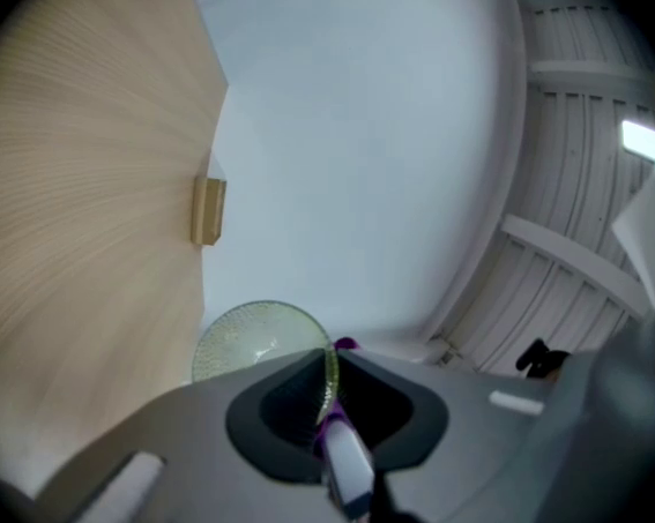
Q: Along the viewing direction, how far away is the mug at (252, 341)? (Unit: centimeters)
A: approximately 11.5 centimeters
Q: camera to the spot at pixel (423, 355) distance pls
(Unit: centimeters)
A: approximately 133.9 centimeters
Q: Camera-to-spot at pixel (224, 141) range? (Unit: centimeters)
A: approximately 50.9 centimeters
